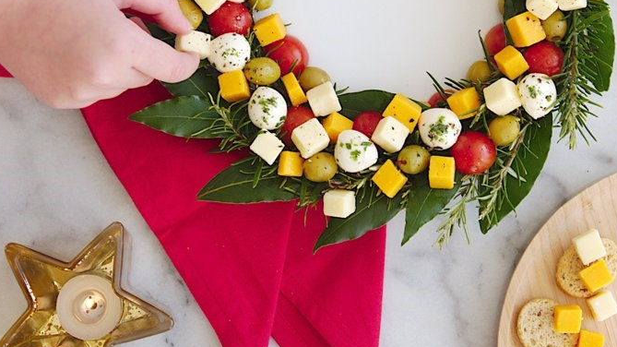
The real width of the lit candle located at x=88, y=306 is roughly 3.8 centimeters.
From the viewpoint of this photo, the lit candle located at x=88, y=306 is 74.4 centimeters away.
